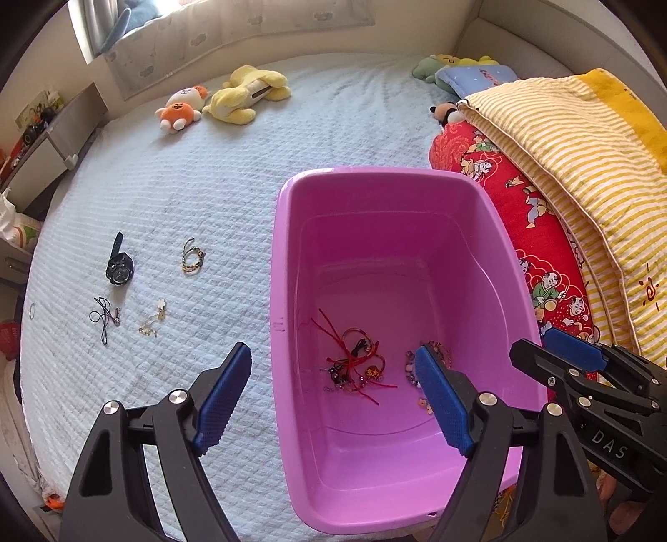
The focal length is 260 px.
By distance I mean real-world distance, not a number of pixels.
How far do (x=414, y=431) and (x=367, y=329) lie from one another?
0.584 feet

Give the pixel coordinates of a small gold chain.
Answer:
(162, 313)

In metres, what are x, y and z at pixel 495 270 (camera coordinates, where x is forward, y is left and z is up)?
(0.255, -0.188, 0.010)

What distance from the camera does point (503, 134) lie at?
266 mm

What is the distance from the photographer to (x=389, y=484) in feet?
0.646

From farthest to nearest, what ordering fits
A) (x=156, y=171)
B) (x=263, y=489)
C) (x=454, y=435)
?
1. (x=156, y=171)
2. (x=263, y=489)
3. (x=454, y=435)

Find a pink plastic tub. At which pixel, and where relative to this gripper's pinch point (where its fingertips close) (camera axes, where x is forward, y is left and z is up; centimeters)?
(284, 259), offset (9.0, 4.3, 5.2)

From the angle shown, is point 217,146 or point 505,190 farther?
point 217,146

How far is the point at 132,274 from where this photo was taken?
0.403 m

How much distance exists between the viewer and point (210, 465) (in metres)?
0.284

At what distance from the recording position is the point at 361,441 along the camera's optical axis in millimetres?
316

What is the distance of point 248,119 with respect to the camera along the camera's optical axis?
1.864ft

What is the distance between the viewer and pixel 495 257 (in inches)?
10.02

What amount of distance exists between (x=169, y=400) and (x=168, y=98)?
1.181 metres

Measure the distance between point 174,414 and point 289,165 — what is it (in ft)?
1.752

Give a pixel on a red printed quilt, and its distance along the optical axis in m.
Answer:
(521,217), 0.259 m

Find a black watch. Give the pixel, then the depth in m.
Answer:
(119, 265), 0.368 m

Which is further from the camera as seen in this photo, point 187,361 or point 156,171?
point 156,171

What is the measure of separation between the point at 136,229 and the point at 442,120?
0.852 meters

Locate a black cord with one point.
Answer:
(104, 319)

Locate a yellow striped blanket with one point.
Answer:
(584, 167)

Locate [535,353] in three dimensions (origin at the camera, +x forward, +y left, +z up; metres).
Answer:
(0.108, -0.114, -0.042)

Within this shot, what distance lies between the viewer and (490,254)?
26.2 cm
